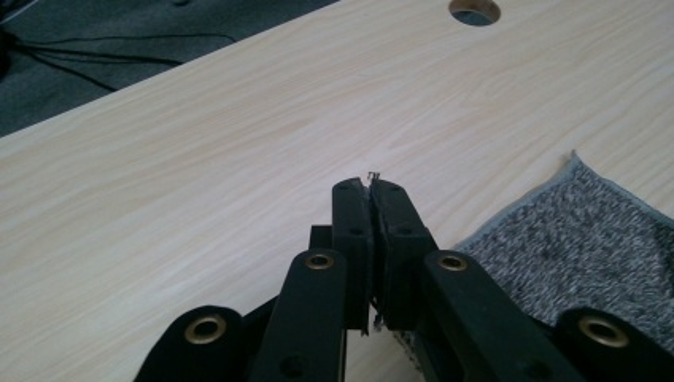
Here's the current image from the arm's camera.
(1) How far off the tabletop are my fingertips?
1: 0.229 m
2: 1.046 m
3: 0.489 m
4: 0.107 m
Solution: 4
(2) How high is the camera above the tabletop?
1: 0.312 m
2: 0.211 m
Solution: 2
